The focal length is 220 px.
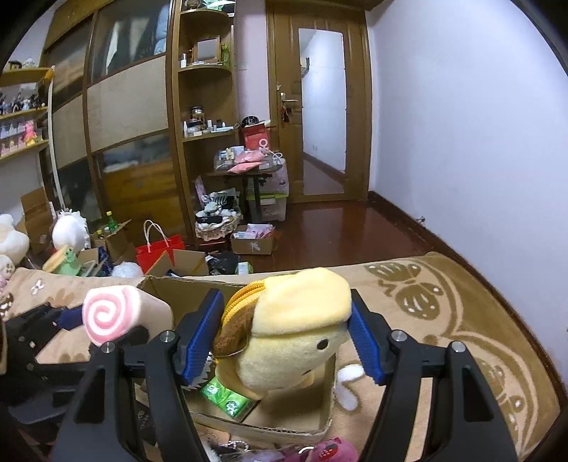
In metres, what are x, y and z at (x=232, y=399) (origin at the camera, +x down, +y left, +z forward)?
(0.171, 0.053, 0.178)

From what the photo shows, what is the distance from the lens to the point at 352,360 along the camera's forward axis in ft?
0.800

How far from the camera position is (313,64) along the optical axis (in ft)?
4.772

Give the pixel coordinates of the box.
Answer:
[263, 426]

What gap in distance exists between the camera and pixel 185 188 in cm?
119.9

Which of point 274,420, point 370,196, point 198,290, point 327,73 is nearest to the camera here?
point 274,420

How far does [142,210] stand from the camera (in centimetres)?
127.7

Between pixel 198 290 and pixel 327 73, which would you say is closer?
pixel 198 290

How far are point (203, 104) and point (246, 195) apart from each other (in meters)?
0.724

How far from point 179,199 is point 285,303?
1.345m

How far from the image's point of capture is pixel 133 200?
1246 millimetres

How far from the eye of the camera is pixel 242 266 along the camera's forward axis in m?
1.047

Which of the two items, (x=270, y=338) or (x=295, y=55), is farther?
(x=295, y=55)

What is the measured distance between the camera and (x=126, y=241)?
3.487 ft

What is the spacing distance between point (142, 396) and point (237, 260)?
93.3 cm

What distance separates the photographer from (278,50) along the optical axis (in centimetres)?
132.1

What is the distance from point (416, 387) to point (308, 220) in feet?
5.544

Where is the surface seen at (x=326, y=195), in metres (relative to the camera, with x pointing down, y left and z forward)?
(-0.385, -0.412, 2.025)

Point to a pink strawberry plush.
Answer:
(330, 451)

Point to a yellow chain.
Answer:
(295, 327)
